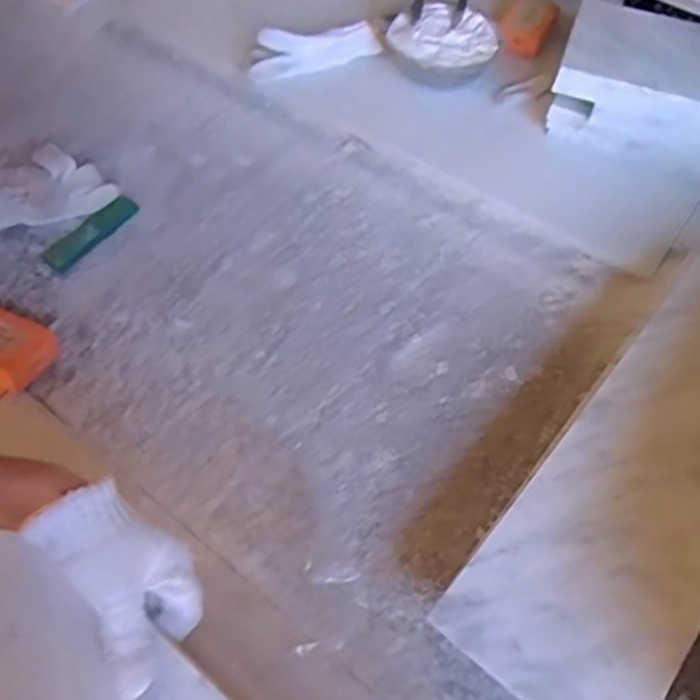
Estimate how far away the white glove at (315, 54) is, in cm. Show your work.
Opposite edges: (254, 63), (379, 53)
Physical span ≈ 16.2 cm
Span in pixels = √((379 - 254)² + (63 - 53)²) = 125 px
Focal length ≈ 680 px
Depth = focal length · physical span / span in pixels = 680 · 16.2 / 125 = 88.1 cm
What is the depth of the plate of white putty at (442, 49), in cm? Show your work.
Opposite edges: (384, 41), (500, 41)
Physical span ≈ 15.1 cm
Span in pixels = 500 - 384 = 116 px
Depth = focal length · physical span / span in pixels = 680 · 15.1 / 116 = 88.5 cm
